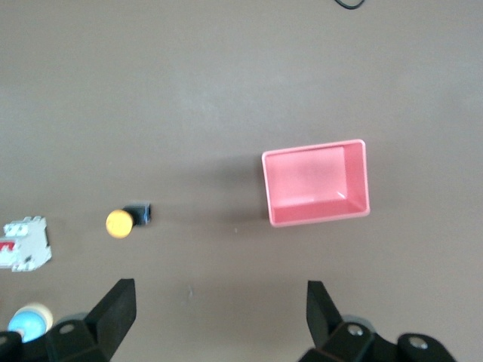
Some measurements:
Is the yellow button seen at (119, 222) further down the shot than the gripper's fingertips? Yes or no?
No.
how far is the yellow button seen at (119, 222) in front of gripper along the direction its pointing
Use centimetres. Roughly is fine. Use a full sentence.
Moving straight along its axis, the tool tip reaches the level of the yellow button seen at (119, 222) after 25 centimetres.
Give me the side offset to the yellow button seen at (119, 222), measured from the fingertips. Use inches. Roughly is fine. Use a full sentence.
Lining my fingers up with the yellow button seen at (119, 222) takes a sideways move of 6 inches to the left.
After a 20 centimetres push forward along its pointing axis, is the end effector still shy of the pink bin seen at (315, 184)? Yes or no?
yes
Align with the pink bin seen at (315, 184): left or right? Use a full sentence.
In the photo, the pink bin seen at (315, 184) is found to the right of the gripper.
